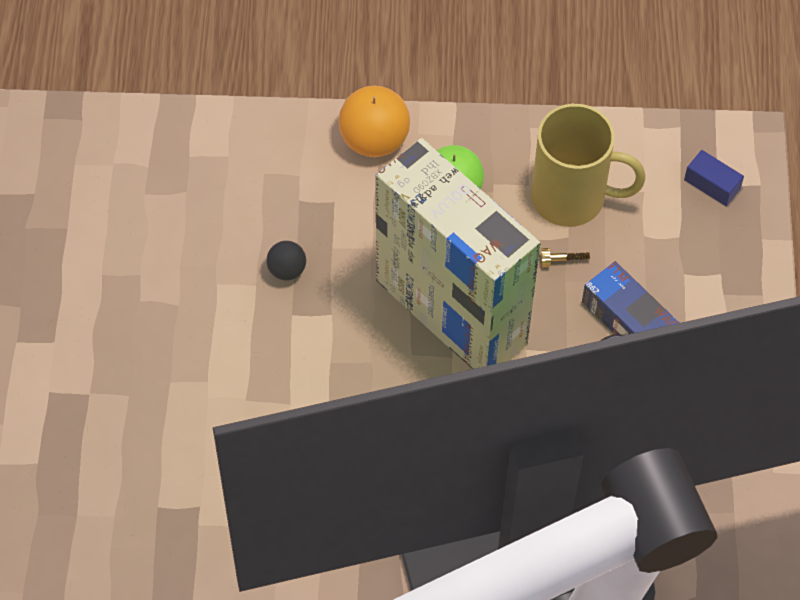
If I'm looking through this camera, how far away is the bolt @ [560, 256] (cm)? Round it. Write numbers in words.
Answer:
Two hundred twenty centimetres
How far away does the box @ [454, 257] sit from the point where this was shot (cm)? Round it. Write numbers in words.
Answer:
Two hundred centimetres
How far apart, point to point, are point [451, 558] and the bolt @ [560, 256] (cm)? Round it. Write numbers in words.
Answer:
Thirty-four centimetres
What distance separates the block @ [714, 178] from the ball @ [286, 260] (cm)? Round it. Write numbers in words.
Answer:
Forty-four centimetres
